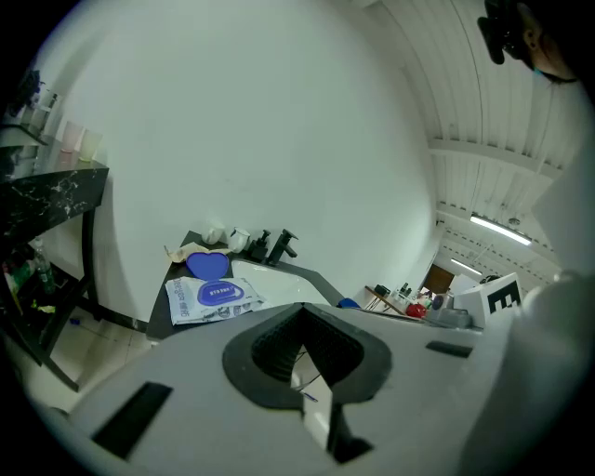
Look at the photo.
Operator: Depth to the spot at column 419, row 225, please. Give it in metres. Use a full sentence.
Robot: Relative to the camera, the spot at column 419, row 225 sits at a depth of 1.834 m.
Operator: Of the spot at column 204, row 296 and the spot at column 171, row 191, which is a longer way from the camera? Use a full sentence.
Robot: Between the spot at column 204, row 296 and the spot at column 171, row 191, the one lying at greater depth is the spot at column 171, row 191.
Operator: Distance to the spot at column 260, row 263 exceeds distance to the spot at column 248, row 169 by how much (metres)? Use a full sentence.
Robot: How much farther the spot at column 260, row 263 is than the spot at column 248, row 169 from the camera: 0.102 m.
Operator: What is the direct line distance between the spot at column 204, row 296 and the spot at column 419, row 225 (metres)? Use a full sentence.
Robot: The vector from the spot at column 204, row 296 to the spot at column 419, row 225 has a length of 2.664 m.
